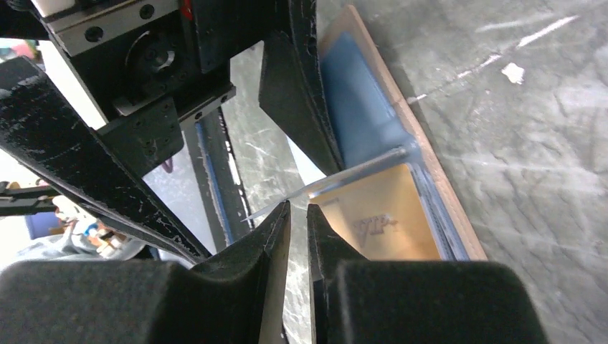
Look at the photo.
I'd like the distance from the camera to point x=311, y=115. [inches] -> Looks like 6.8 in.
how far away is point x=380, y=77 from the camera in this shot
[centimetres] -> About 16.3 cm.
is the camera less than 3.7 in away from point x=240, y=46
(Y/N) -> N.
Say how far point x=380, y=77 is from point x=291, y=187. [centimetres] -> Just about 12.1 cm.
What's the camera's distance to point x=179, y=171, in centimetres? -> I'd say 47.5 cm.
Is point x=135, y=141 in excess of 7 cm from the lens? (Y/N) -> Y.
